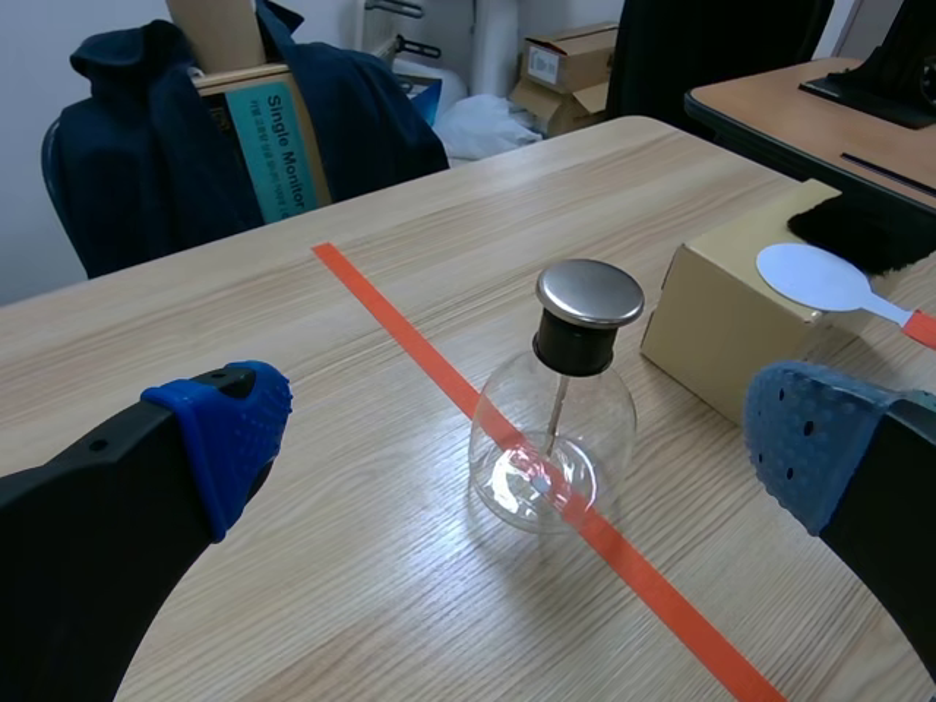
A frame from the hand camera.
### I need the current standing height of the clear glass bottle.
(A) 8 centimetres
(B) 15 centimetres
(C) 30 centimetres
B

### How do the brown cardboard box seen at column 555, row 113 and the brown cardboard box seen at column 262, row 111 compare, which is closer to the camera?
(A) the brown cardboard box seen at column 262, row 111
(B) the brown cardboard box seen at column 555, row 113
A

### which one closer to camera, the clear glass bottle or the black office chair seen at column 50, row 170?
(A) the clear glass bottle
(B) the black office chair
A

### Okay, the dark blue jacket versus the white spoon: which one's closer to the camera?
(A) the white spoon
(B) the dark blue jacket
A

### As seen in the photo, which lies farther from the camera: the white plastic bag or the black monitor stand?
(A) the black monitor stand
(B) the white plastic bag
B

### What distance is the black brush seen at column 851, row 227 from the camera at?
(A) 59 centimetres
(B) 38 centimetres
B

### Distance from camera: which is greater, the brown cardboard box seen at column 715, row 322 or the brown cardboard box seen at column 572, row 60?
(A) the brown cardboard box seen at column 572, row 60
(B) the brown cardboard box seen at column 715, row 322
A

